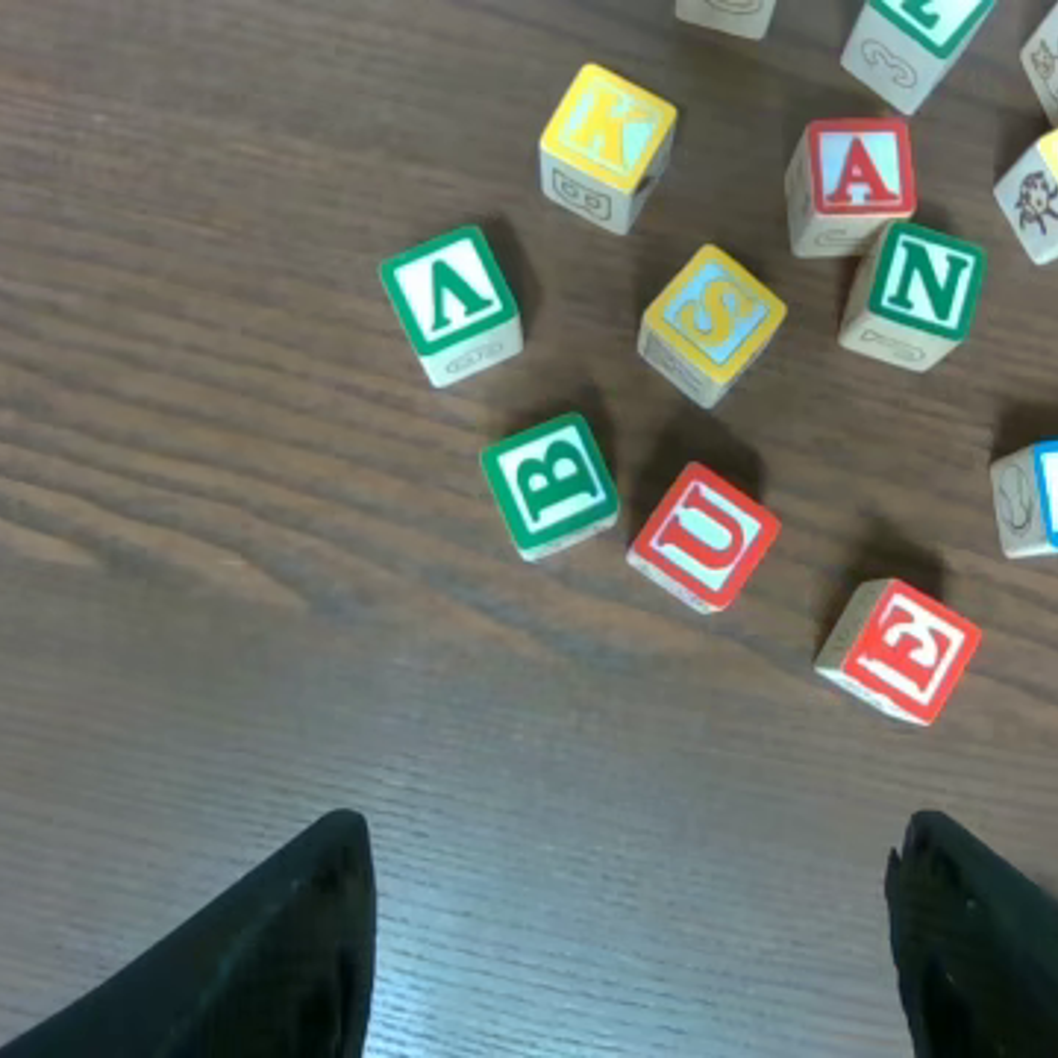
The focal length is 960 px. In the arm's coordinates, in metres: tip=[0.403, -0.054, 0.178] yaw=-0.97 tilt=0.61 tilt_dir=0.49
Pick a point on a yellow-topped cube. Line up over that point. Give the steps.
Yellow-topped cube: at (606, 142)
Where the gripper would land: (571, 738)
Gap right in the picture ≈ 0.007 m
Gap up in the picture ≈ 0.165 m
Picture right, in the arm's axes = (cos(yaw), sin(yaw)) = (cos(-0.97), sin(-0.97)) = (0.565, -0.825)
Picture up, in the arm's axes = (-sin(yaw), cos(yaw)) = (0.825, 0.565)
Move = gap right · picture right + gap up · picture up = 0.007 · (0.565, -0.825) + 0.165 · (0.825, 0.565) = (0.140, 0.087) m
Goal = tip + move = (0.403, -0.054) + (0.140, 0.087) = (0.543, 0.033) m
Distance to move = √(0.140² + 0.087²) = 0.165 m
Lined up already (within 0.02 m)? 0.165 ≥ 0.02, so no
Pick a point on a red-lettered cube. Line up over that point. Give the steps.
Red-lettered cube: at (900, 645)
Where the gripper would land: (571, 738)
Gap right in the picture ≈ 0.087 m
Gap up in the picture ≈ 0.026 m
Picture right, in the arm's axes = (cos(yaw), sin(yaw)) = (cos(-0.97), sin(-0.97)) = (0.565, -0.825)
Picture up, in the arm's axes = (-sin(yaw), cos(yaw)) = (0.825, 0.565)
Move = gap right · picture right + gap up · picture up = 0.087 · (0.565, -0.825) + 0.026 · (0.825, 0.565) = (0.071, -0.057) m
Goal = tip + move = (0.403, -0.054) + (0.071, -0.057) = (0.474, -0.111) m
Distance to move = √(0.071² + (-0.057)²) = 0.091 m
Lined up already (within 0.02 m)? 0.091 ≥ 0.02, so no
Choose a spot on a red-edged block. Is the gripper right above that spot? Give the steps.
Red-edged block: at (712, 530)
Where the gripper would land: (571, 738)
Gap right in the picture ≈ 0.036 m
Gap up in the picture ≈ 0.056 m
Picture right, in the arm's axes = (cos(yaw), sin(yaw)) = (cos(-0.97), sin(-0.97)) = (0.565, -0.825)
Picture up, in the arm's axes = (-sin(yaw), cos(yaw)) = (0.825, 0.565)
Move = gap right · picture right + gap up · picture up = 0.036 · (0.565, -0.825) + 0.056 · (0.825, 0.565) = (0.067, 0.002) m
Goal = tip + move = (0.403, -0.054) + (0.067, 0.002) = (0.470, -0.052) m
Distance to move = √(0.067² + 0.002²) = 0.067 m
Lined up (within 0.02 m)? 0.067 ≥ 0.02, so no
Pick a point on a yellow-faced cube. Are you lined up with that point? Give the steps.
Yellow-faced cube: at (718, 312)
Where the gripper would land: (571, 738)
Gap right in the picture ≈ 0.037 m
Gap up in the picture ≈ 0.116 m
Picture right, in the arm's axes = (cos(yaw), sin(yaw)) = (cos(-0.97), sin(-0.97)) = (0.565, -0.825)
Picture up, in the arm's axes = (-sin(yaw), cos(yaw)) = (0.825, 0.565)
Move = gap right · picture right + gap up · picture up = 0.037 · (0.565, -0.825) + 0.116 · (0.825, 0.565) = (0.117, 0.035) m
Goal = tip + move = (0.403, -0.054) + (0.117, 0.035) = (0.520, -0.019) m
Distance to move = √(0.117² + 0.035²) = 0.122 m
Lined up (within 0.02 m)? 0.122 ≥ 0.02, so no
